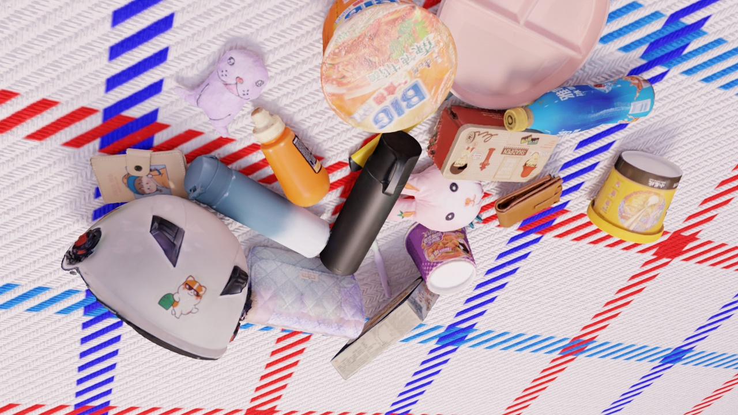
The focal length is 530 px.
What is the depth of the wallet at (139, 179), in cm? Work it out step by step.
Edge pixels: (94, 174), (187, 168)
True size across the line of sight ≈ 12.4 cm
Apparent size = √((187 − 94)² + (174 − 168)²) = 93 px
Distance from the camera = focal length × true size / apparent size = 530 × 12.4 / 93 = 70.7 cm
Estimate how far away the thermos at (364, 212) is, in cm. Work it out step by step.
Edge pixels: (406, 133), (334, 273)
True size across the line of sight ≈ 22.8 cm
Apparent size = √((406 − 334)² + (273 − 133)²) = 157 px
Distance from the camera = focal length × true size / apparent size = 530 × 22.8 / 157 = 77.0 cm
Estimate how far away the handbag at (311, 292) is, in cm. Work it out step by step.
Edge pixels: (250, 283), (363, 302)
True size across the line of sight ≈ 18.0 cm
Apparent size = √((363 − 250)² + (302 − 283)²) = 115 px
Distance from the camera = focal length × true size / apparent size = 530 × 18.0 / 115 = 83.0 cm
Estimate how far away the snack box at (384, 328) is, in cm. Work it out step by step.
Edge pixels: (336, 370), (431, 291)
True size across the line of sight ≈ 21.0 cm
Apparent size = √((431 − 336)² + (370 − 291)²) = 124 px
Distance from the camera = focal length × true size / apparent size = 530 × 21.0 / 124 = 89.8 cm
